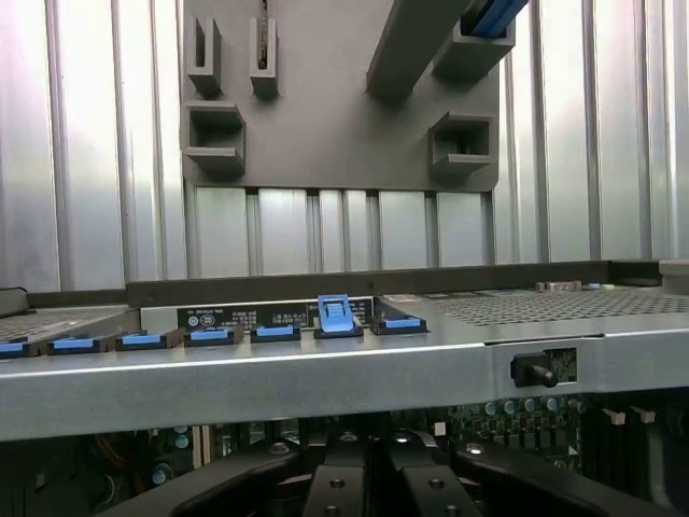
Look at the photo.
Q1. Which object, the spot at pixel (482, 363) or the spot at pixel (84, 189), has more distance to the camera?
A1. The more distant is the spot at pixel (84, 189).

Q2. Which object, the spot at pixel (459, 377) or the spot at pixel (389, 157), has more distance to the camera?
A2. The more distant is the spot at pixel (389, 157).

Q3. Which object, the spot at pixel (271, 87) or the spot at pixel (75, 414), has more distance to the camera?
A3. The more distant is the spot at pixel (271, 87).

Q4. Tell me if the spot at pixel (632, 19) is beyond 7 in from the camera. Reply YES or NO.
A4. YES

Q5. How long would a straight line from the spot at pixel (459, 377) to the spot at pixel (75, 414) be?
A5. Best guess: 4.0 in.

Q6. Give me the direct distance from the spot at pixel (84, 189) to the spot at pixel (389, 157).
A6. It's about 7.8 in.

